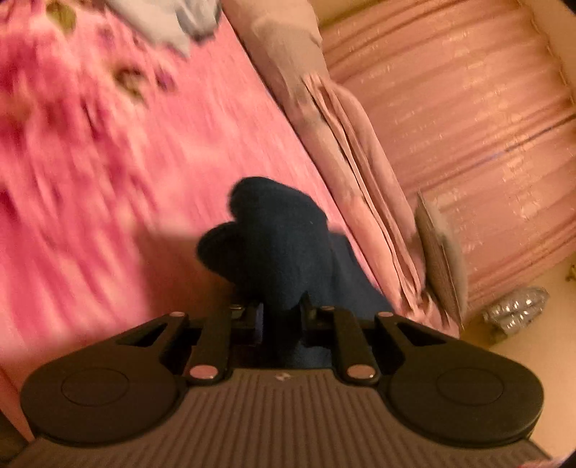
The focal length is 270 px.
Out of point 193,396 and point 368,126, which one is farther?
point 368,126

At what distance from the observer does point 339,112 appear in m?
0.662

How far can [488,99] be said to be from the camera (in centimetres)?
131.6

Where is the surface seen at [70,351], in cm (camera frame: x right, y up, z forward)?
(-11.3, -6.4, 9.8)

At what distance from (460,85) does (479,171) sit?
0.623 metres

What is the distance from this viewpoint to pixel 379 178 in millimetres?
703

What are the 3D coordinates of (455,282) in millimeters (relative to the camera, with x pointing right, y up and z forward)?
(566, -169, 747)

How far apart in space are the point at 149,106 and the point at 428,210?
35.42 inches

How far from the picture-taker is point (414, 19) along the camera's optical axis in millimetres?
1277

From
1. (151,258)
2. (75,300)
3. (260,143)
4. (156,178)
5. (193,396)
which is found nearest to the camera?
(193,396)

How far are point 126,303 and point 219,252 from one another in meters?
0.072

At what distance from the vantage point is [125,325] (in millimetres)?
137

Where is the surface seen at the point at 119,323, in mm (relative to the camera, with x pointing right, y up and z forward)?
(-99, -56, 134)

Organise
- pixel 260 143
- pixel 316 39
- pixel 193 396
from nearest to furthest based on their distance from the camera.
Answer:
pixel 193 396, pixel 260 143, pixel 316 39

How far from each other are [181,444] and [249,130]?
0.455m

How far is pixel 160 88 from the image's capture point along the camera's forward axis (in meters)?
0.260

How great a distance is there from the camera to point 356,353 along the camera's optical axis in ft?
0.222

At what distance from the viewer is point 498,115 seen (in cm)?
132.4

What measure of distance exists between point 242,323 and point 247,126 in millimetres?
406

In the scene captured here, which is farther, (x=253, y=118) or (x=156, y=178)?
(x=253, y=118)

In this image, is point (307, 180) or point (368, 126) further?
point (368, 126)

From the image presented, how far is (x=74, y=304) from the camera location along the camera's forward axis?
11.3cm

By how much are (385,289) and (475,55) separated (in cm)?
183.8
